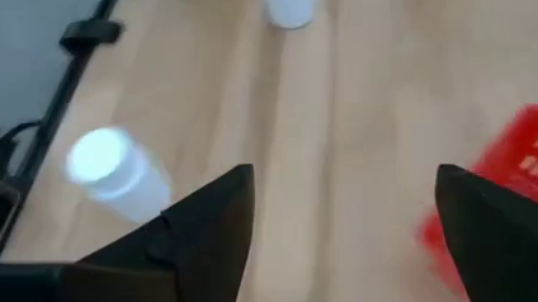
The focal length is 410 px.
Question: Which half, bottom or top, does the white cap at (103, 156) occupy after the frame is given a three-quarter turn anticlockwise? Format: JSON
Answer: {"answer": "top"}

Question: Scanning the photo from its left edge to its right, does the centre come before or after the bottle at (126, 182)? Format: JSON
Answer: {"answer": "after"}

